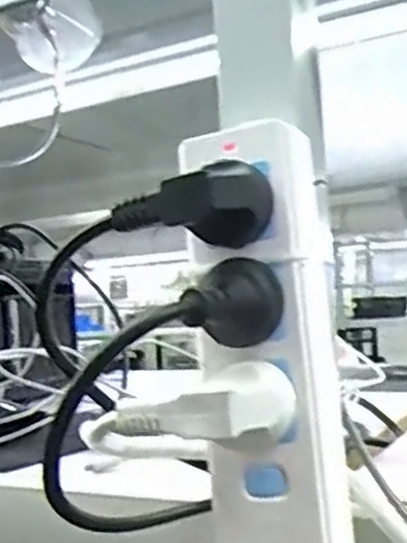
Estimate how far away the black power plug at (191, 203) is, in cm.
29.1
